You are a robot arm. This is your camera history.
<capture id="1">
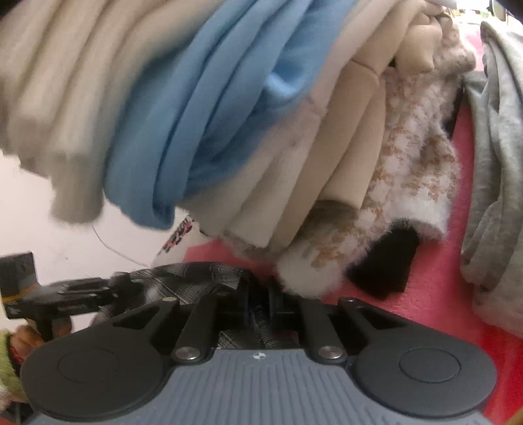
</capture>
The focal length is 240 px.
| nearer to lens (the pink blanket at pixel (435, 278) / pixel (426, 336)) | Pixel (426, 336). |
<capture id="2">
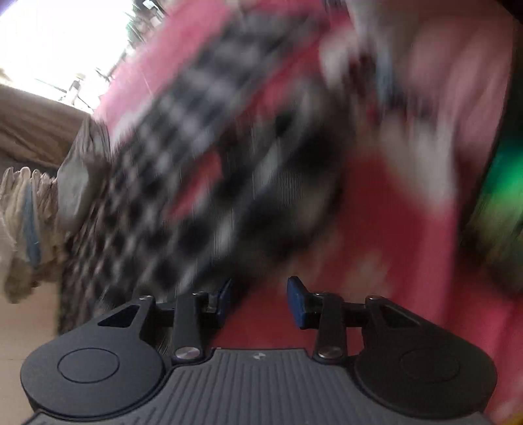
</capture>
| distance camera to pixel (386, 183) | 16.1 centimeters. |
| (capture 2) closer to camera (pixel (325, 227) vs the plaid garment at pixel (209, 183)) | Pixel (325, 227). |
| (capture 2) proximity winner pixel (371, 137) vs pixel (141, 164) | Pixel (371, 137). |
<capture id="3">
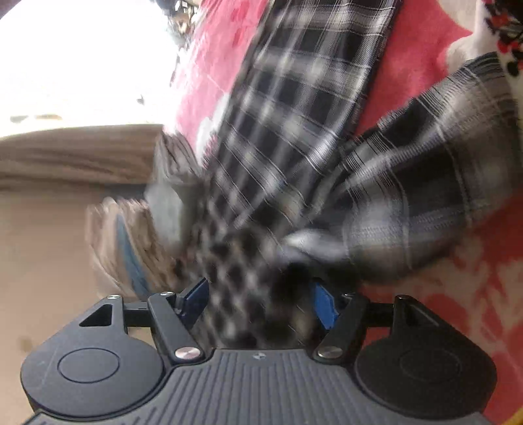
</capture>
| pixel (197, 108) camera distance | 46.9 centimeters. |
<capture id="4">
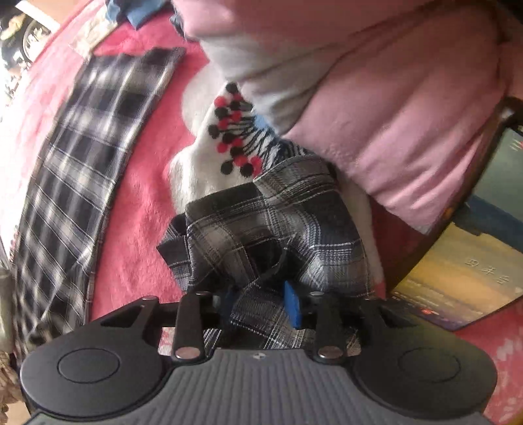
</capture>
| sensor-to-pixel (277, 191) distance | 11.2 centimeters. |
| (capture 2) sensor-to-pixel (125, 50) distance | 183.5 centimeters. |
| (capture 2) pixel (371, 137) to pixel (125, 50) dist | 291.0 centimeters. |
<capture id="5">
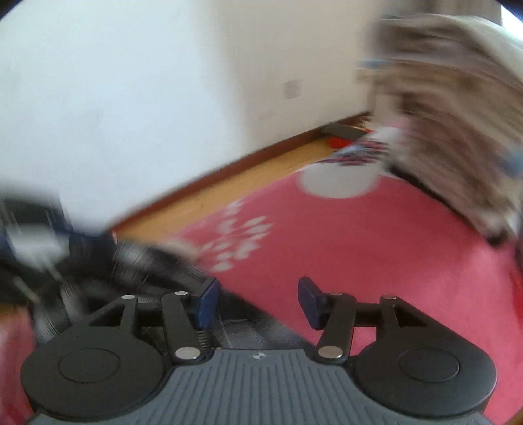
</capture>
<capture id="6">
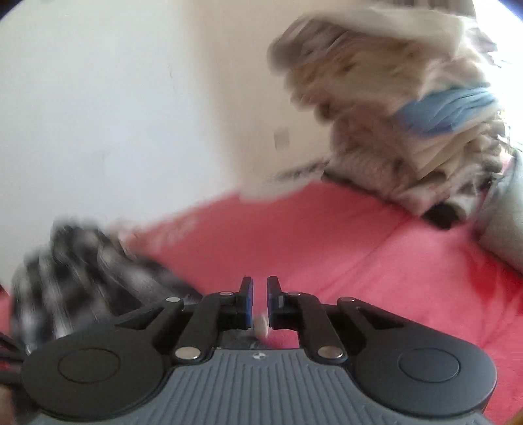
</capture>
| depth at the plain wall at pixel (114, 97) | 69.8 centimeters. |
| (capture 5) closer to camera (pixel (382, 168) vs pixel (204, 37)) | Pixel (382, 168). |
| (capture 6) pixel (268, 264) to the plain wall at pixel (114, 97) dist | 89.5 centimeters. |
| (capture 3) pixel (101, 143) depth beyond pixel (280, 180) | 110.7 centimeters. |
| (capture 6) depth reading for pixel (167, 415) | 3.4 centimeters. |
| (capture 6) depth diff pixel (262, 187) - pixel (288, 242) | 10.4 centimeters. |
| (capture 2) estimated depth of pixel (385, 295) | 14.9 centimeters. |
